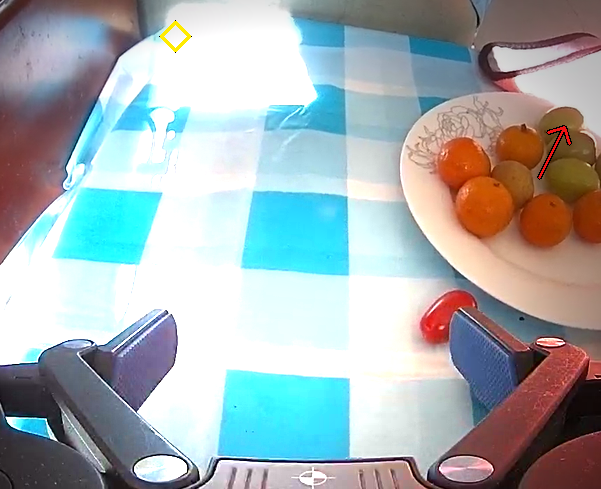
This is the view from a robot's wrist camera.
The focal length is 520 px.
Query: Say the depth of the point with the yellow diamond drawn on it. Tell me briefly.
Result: Close to 40.7 centimeters.
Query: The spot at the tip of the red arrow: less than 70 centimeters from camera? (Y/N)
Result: Y.
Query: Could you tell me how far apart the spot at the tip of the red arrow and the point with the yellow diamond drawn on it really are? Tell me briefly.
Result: approx 31.5 centimeters
